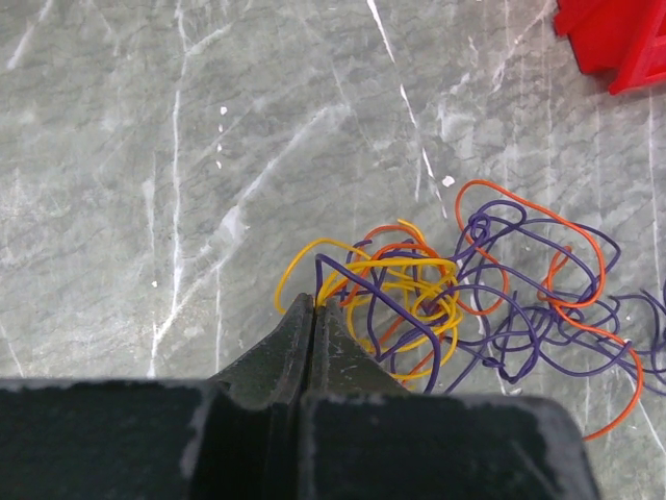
Q1. Quick one: the spot at (171, 371) nearer the lens than the spot at (204, 413)? Write 1 for yes and 0 for no.
A1. 0

Q2. Is the spot at (494, 378) more distant from the camera than 40 cm? Write 1 for yes and 0 for no.
A2. 0

Q3. Depth reading at the spot at (340, 209)? Answer in a sentence.
A3. The depth is 23.9 cm.

Q4. Say the depth of the spot at (285, 80). Tell me briefly.
A4. Depth: 24.4 cm.

Q5. For this image, determine the depth of the spot at (540, 166). Tell me briefly.
A5. Somewhere near 26.6 cm.

Q6. What distance is the spot at (443, 174) from the camera at? Tell me briefly.
A6. Looks like 25.3 cm.

Q7. I'm wondering how far the spot at (540, 166) is from the spot at (204, 413). Tell me briefly.
A7. Around 27.5 cm, point to point.

